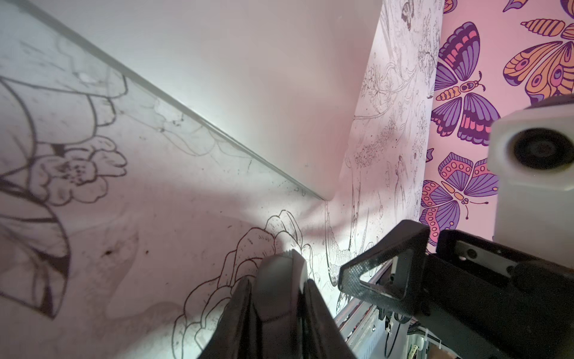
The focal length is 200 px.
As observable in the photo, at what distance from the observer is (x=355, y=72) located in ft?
0.608

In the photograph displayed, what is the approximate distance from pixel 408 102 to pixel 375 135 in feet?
0.540

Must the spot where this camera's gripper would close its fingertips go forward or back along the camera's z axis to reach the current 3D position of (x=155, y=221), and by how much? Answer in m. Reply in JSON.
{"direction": "back", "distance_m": 0.018}

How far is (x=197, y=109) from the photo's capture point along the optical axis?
8.3 cm

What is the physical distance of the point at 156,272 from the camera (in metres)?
0.080

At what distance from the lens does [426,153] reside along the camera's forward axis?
2.046ft

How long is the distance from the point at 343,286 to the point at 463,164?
66.2cm

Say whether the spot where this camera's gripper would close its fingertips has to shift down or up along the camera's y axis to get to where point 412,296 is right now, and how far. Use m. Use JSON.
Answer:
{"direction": "down", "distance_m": 0.036}

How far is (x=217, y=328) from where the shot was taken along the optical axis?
6.4 cm

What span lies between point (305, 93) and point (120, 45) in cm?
9.8

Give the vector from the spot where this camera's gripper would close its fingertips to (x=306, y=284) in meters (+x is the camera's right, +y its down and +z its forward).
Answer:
(0.013, -0.005, -0.005)

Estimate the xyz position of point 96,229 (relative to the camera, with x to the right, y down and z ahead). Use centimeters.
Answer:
(-5.9, 1.6, 6.5)

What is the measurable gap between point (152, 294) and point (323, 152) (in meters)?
0.131

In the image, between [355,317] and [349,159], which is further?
[355,317]

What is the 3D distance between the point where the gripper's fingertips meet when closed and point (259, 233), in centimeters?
3.2

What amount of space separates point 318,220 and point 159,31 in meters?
0.146

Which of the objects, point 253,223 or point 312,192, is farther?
point 312,192

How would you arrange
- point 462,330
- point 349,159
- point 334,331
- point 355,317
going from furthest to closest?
point 355,317, point 349,159, point 462,330, point 334,331

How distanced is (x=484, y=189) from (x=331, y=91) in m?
0.654

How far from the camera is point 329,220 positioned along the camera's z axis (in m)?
0.180

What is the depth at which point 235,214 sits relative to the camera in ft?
0.342

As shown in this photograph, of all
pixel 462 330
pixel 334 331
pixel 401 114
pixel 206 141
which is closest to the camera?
pixel 334 331

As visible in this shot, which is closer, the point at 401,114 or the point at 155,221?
the point at 155,221

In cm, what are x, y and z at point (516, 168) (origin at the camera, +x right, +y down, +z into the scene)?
(12.5, -0.4, 10.5)

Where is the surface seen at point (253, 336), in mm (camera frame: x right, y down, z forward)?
(-8, 51, 69)

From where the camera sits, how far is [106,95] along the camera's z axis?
0.063 meters

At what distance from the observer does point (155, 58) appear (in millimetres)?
71
